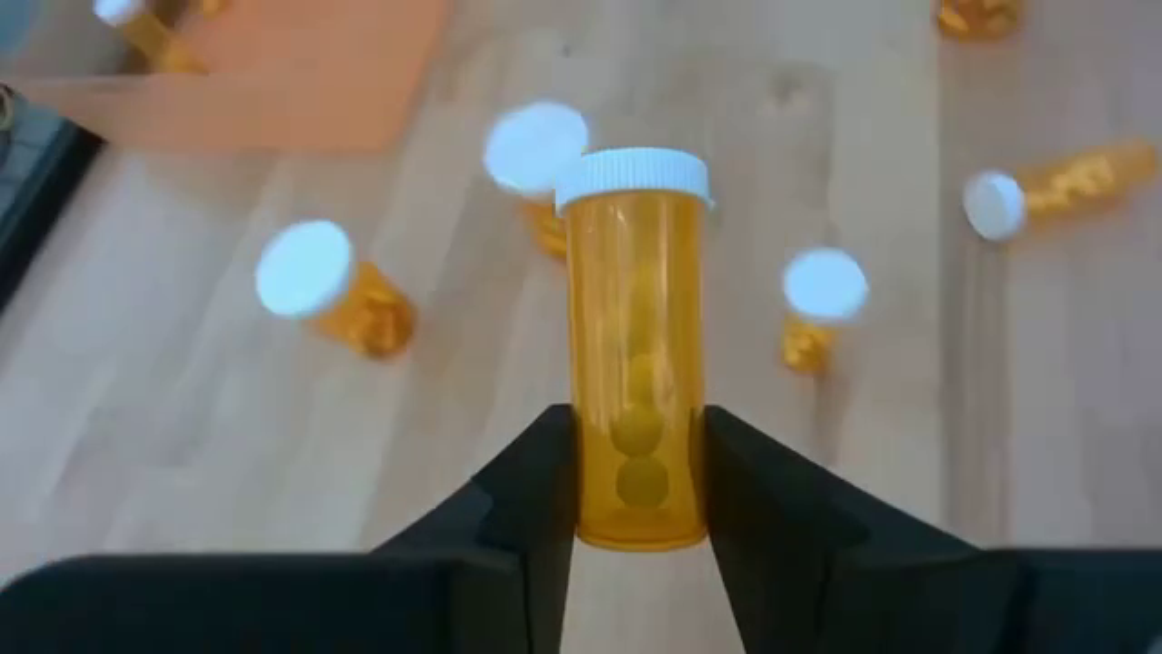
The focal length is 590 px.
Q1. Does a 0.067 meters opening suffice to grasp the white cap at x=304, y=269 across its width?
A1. yes

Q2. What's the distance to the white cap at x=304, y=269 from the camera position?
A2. 243 millimeters

